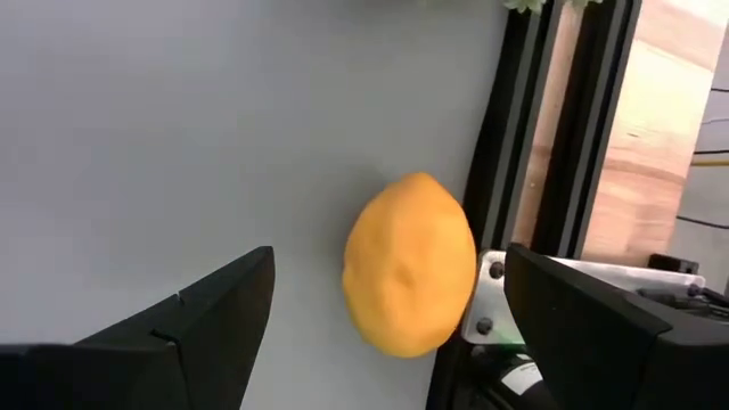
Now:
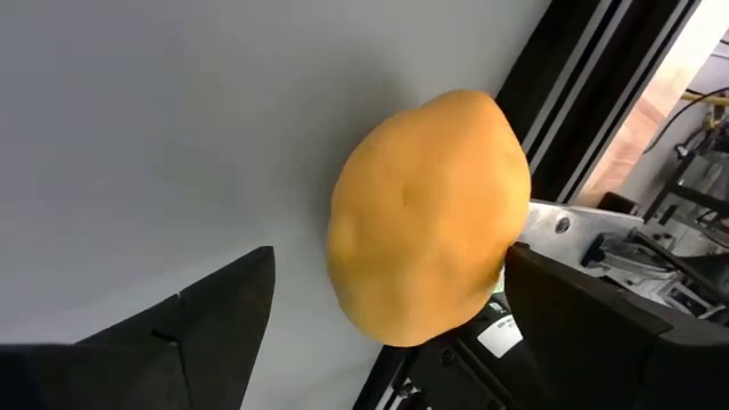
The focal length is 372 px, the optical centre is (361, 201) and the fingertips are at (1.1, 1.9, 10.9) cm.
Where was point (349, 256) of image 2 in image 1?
[350, 286]
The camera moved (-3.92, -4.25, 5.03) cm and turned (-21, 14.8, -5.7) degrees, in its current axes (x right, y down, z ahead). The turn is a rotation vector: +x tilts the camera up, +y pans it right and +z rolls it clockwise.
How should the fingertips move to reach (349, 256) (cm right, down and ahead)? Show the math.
In image 1: (350, 286)
Lens distortion: small
With the camera's turn undone = (350, 286) rotated by (21, -14.8, 5.7) degrees = (249, 141)
Shift in y = 141 - 256 = -115 px
Pixels from centre = 141 - 201 = -60 px
Depth = (focal length * move down - pixels from centre * move ahead) / shift = (372 * (-4.25) - (-60) * 5.03) / (-115) = (-1581 - (-301.8)) / (-115) = -1279.2 / (-115) = 11.1 cm
Right of the camera = (x - centre x) * depth / focal length = (349 - 361) * 11.1 / 372 = -0.4 cm
Down from the camera = (y - centre y) * depth / focal length = (256 - 201) * 11.1 / 372 = 1.6 cm
From the fingertips = (right, down, depth) - fingertips = (-0.4, 1.6, 11.1) - (1.1, 1.9, 10.9) = (-1.5, -0.3, 0.2) cm
Between the fingers? yes
